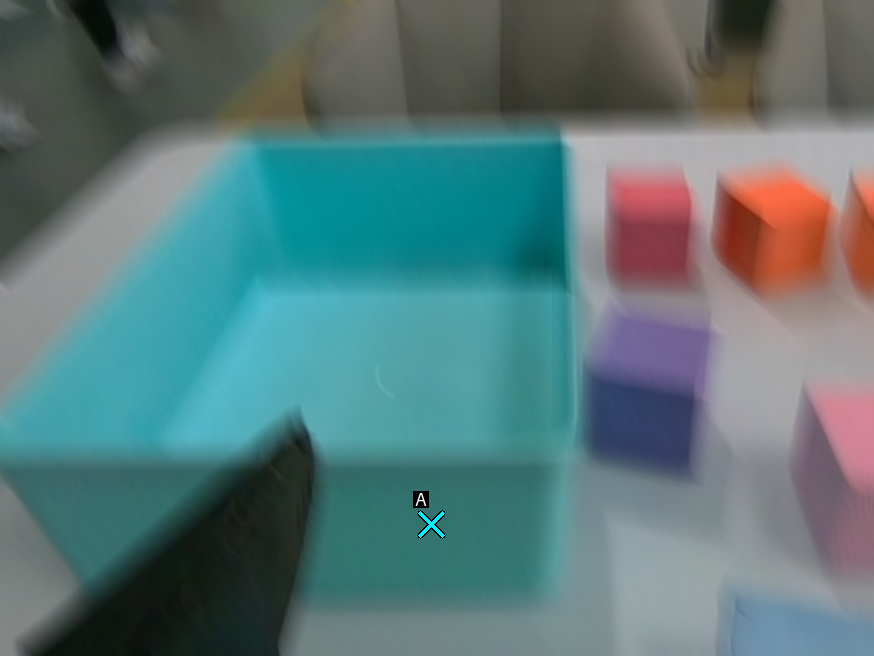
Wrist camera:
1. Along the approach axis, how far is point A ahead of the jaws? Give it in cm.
14.7cm
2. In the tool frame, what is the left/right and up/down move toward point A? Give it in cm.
left by 5.6cm, down by 19.1cm
